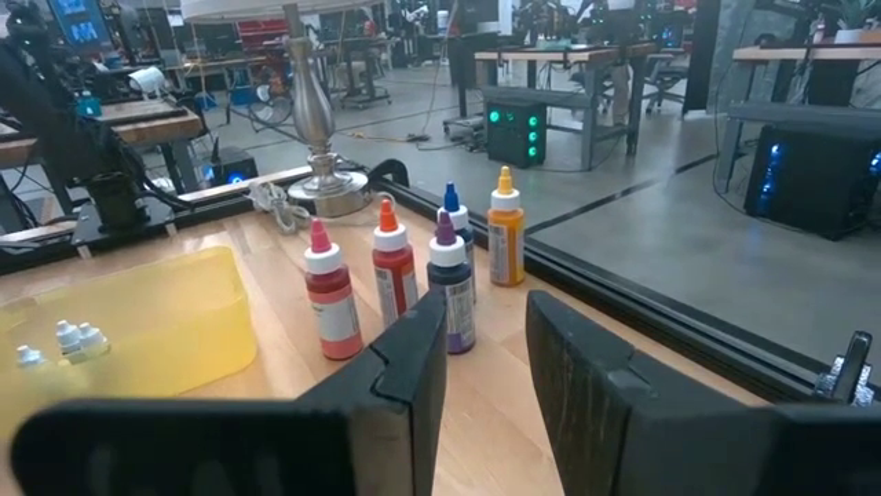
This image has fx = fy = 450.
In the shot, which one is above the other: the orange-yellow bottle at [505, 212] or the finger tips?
The orange-yellow bottle at [505, 212] appears above the finger tips in the shot.

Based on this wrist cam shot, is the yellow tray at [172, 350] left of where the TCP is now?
Yes

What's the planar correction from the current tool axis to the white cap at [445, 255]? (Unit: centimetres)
It's 0.5 cm left and 6.7 cm down in the gripper's frame.

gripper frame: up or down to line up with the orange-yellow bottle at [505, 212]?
The gripper should go down.

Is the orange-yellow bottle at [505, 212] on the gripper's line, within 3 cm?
No

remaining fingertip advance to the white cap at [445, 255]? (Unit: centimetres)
Still 21.3 cm.

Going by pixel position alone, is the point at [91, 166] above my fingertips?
Yes.

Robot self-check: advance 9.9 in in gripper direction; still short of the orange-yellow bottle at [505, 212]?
Yes

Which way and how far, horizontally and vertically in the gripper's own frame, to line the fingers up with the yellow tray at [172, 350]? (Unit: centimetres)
You'd move 21.4 cm left and 13.7 cm down.

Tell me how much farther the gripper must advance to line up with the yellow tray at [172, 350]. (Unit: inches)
Still 7.6 in.

